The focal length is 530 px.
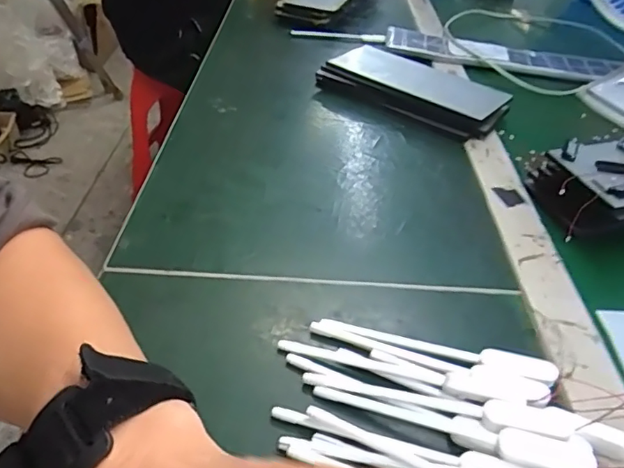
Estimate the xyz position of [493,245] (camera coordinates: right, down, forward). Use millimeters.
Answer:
(144, 9, 418)

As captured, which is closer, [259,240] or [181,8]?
[259,240]

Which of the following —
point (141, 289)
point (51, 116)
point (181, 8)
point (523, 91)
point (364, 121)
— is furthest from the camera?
point (51, 116)

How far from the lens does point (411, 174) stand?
0.492 metres

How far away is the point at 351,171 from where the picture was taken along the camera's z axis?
19.23 inches

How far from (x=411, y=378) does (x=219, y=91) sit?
1.300 feet

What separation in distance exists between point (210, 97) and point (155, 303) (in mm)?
283

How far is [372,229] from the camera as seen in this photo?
42.7cm

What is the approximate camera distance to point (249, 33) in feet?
2.394

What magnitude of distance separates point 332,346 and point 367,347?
0.071ft

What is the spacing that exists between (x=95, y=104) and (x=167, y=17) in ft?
2.982

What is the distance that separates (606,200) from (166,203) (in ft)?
1.122

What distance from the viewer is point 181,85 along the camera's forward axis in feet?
4.157

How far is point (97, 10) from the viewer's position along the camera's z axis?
77.04 inches

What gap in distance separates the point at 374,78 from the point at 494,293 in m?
0.300

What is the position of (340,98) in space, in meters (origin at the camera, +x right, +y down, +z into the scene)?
(0.032, -0.152, 0.593)

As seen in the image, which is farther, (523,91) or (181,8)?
(181,8)

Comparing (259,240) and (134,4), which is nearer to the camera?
(259,240)

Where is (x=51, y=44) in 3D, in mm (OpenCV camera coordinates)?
(-940, -685, 1935)

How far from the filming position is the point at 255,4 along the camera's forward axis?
834 mm

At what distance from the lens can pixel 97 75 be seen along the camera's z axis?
6.540 ft

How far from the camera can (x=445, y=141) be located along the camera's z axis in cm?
54.1

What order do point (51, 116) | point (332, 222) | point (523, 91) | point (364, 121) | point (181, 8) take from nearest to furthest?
point (332, 222), point (364, 121), point (523, 91), point (181, 8), point (51, 116)
